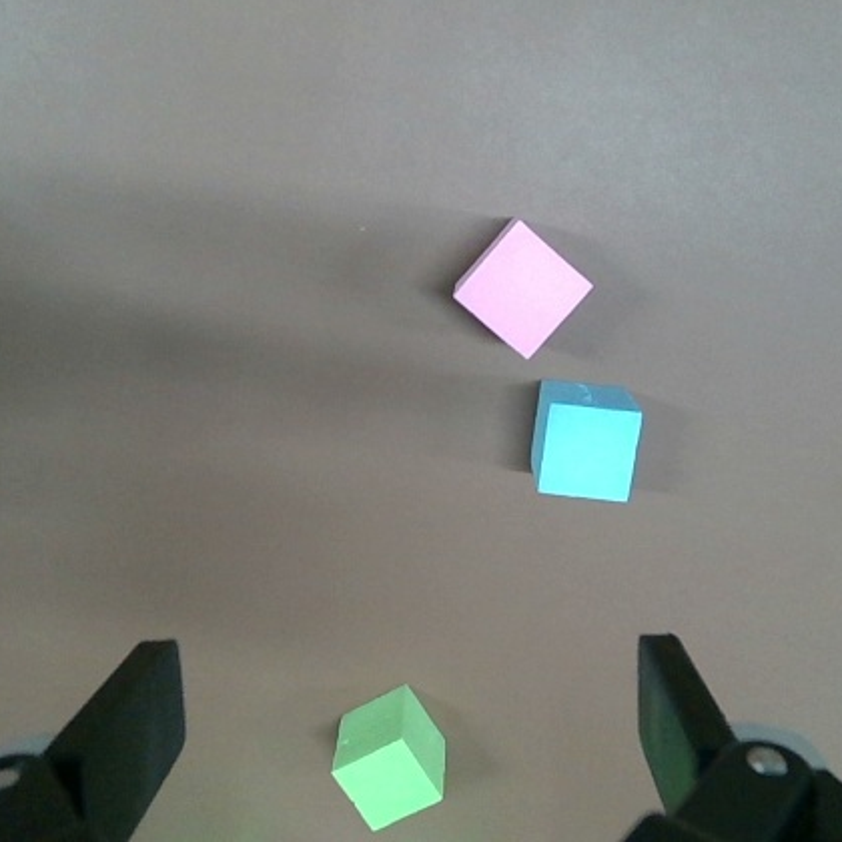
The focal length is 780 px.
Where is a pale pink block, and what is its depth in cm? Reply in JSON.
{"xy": [522, 289], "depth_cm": 45.9}
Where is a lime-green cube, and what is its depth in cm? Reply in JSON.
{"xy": [389, 756], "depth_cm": 54.6}
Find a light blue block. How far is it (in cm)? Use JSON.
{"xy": [588, 442], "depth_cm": 48.6}
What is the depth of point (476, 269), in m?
0.458
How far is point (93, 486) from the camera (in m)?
0.561
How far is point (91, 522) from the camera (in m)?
0.568
